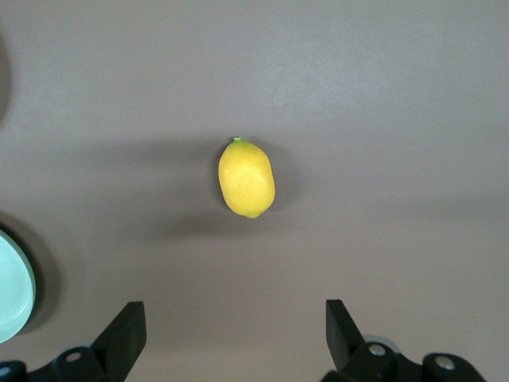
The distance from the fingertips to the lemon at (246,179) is 17.5 centimetres.
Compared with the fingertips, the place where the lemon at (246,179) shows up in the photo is higher.
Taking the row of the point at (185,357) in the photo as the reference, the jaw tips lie above it.
